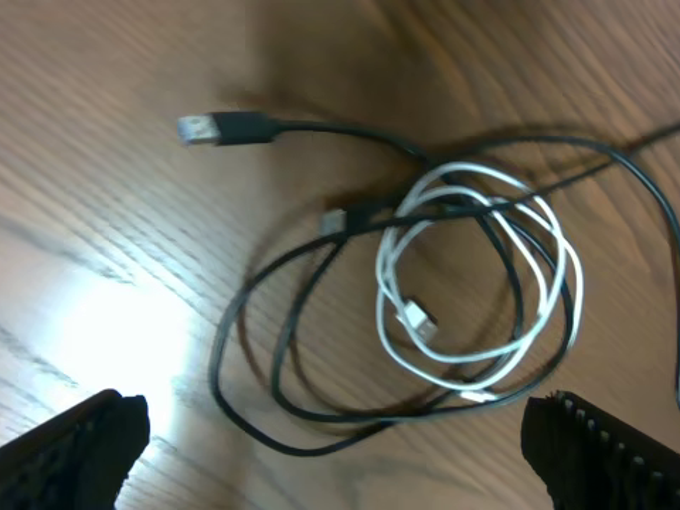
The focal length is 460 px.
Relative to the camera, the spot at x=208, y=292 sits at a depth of 25 cm.
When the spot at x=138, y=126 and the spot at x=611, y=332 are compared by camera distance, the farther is the spot at x=611, y=332.
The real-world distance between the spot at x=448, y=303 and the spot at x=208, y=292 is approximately 14 cm.
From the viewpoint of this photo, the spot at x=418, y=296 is 27 cm away.
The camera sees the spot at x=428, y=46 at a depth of 24 cm.
